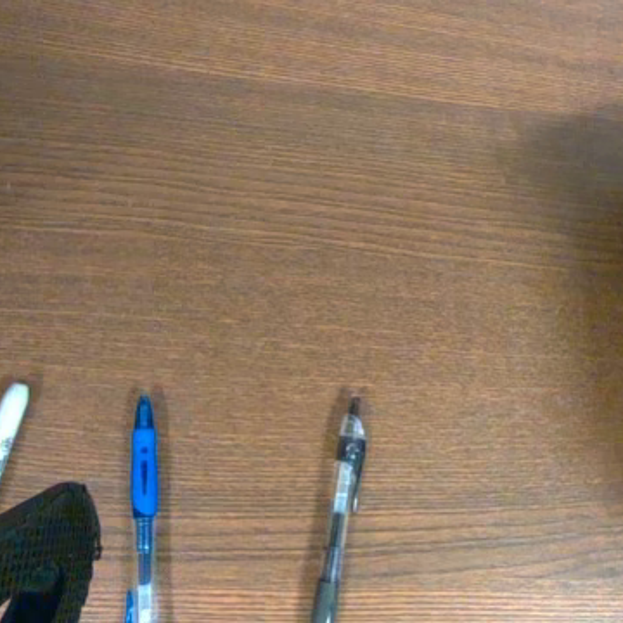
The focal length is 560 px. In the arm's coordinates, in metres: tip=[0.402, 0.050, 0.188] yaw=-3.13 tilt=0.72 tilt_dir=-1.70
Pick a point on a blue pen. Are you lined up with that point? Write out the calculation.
Blue pen: pixel (146, 469)
Spot straight below the gripper: (326, 478)
Error right in the picture ≈ -0.086 m
Error up in the picture ≈ 0.003 m
Picture right, in the arm's axes = (cos(yaw), sin(yaw)) = (cos(-3.13), sin(-3.13)) = (-1.000, -0.012)
Picture up, in the arm's axes = (-sin(yaw), cos(yaw)) = (0.012, -1.000)
Move = error right * picture right + error up * picture up = -0.086 * (-1.000, -0.012) + 0.003 * (0.012, -1.000) = (0.086, -0.002) m
New position = tip + move = (0.402, 0.050) + (0.086, -0.002) = (0.488, 0.048) m
Distance to move = sqrt(0.086^2 + (-0.002)^2) = 0.086 m
Lined up (within 0.02 m)? 0.086 >= 0.02, so no
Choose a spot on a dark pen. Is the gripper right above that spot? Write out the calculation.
Dark pen: pixel (353, 440)
Spot straight below the gripper: (326, 478)
Error right in the picture ≈ 0.013 m
Error up in the picture ≈ 0.019 m
Picture right, in the arm's axes = (cos(yaw), sin(yaw)) = (cos(-3.13), sin(-3.13)) = (-1.000, -0.012)
Picture up, in the arm's axes = (-sin(yaw), cos(yaw)) = (0.012, -1.000)
Move = error right * picture right + error up * picture up = 0.013 * (-1.000, -0.012) + 0.019 * (0.012, -1.000) = (-0.013, -0.019) m
New position = tip + move = (0.402, 0.050) + (-0.013, -0.019) = (0.389, 0.031) m
Distance to move = sqrt((-0.013)^2 + (-0.019)^2) = 0.023 m
Lined up (within 0.02 m)? 0.023 >= 0.02, so no
